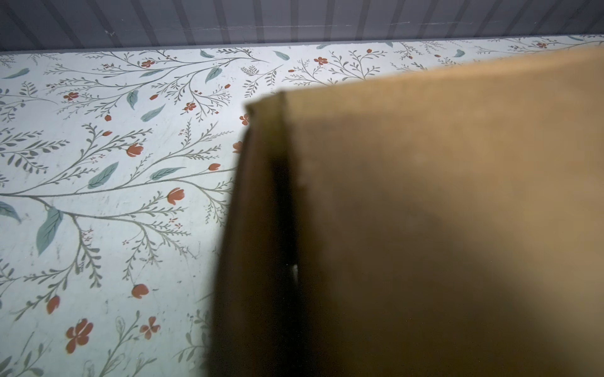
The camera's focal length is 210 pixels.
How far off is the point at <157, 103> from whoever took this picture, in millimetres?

Close to 250 millimetres.

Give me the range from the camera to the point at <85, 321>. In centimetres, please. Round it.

Roughly 14 centimetres from the viewpoint.

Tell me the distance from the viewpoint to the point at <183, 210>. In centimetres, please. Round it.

It's about 19 centimetres away.

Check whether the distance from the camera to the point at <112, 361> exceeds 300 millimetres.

nope

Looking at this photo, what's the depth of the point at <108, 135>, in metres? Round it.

Roughly 0.22 metres.

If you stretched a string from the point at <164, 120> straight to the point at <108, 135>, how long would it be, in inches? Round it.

It's about 2 inches.

